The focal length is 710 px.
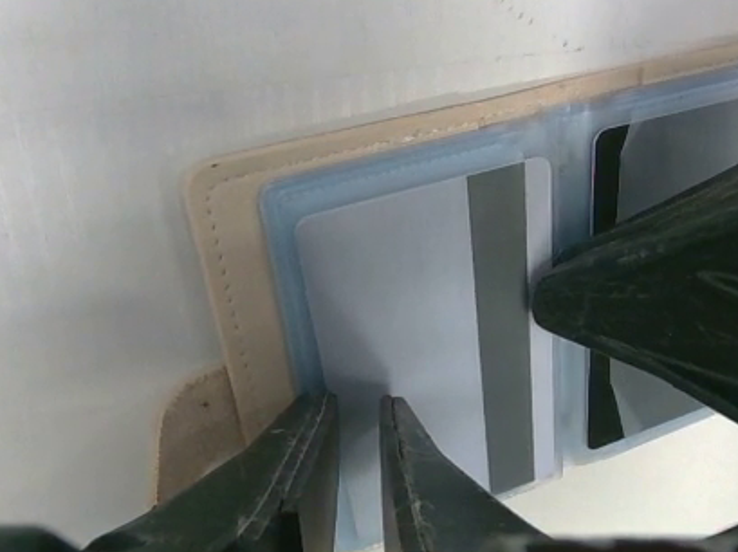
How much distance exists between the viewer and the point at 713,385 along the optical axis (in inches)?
5.02

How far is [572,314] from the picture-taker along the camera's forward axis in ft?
0.48

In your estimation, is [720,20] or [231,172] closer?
[231,172]

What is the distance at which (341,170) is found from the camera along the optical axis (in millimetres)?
135

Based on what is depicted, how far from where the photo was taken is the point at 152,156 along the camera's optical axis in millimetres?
123

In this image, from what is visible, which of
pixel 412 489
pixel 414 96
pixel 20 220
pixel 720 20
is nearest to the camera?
pixel 412 489

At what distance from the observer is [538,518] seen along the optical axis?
0.20 m

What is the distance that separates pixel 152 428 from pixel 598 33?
0.12 m

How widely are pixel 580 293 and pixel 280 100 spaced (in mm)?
70

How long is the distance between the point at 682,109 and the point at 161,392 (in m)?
0.13

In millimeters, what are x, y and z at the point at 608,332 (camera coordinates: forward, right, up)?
(141, 48, -12)

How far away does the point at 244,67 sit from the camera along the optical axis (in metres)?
0.12

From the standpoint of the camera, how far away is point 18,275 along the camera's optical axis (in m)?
0.12

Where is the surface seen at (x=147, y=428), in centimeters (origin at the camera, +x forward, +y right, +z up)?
(14.0, -4.4, -3.1)

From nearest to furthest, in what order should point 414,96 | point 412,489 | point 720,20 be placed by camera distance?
point 412,489 < point 414,96 < point 720,20

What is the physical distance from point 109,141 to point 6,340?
0.04 meters

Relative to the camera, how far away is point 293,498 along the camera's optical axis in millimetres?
90

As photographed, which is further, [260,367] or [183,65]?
[260,367]

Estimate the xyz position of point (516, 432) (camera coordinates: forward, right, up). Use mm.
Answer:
(175, 37, -39)

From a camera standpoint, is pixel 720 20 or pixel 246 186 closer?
pixel 246 186

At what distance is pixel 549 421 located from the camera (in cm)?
17.8

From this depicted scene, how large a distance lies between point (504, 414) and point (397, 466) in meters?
0.08
